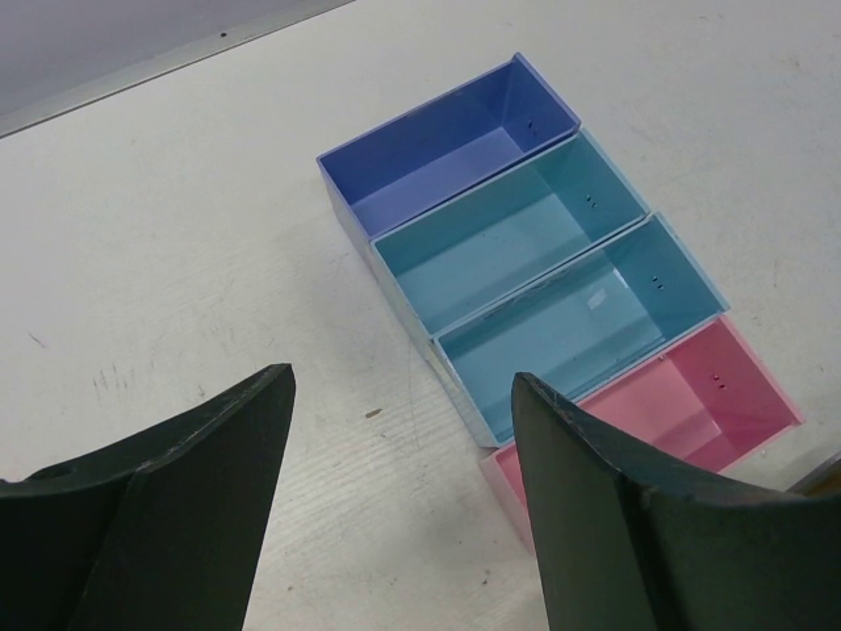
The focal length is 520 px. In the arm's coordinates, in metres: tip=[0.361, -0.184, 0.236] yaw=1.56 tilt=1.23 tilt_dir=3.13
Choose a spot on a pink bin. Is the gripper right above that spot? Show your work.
Pink bin: pixel (702, 401)
Where the gripper would land: (410, 454)
Error right in the picture ~ 0.206 m
Error up in the picture ~ 0.037 m
Picture right, in the arm's axes = (cos(yaw), sin(yaw)) = (cos(1.56), sin(1.56)) = (0.011, 1.000)
Picture up, in the arm's axes = (-sin(yaw), cos(yaw)) = (-1.000, 0.011)
Move = error right * picture right + error up * picture up = 0.206 * (0.011, 1.000) + 0.037 * (-1.000, 0.011) = (-0.035, 0.206) m
Target = tip + move = (0.361, -0.184) + (-0.035, 0.206) = (0.326, 0.022) m
Length of the move = sqrt((-0.035)**2 + 0.206**2) = 0.209 m
Lined up (within 0.02 m)? 0.209 >= 0.02, so no
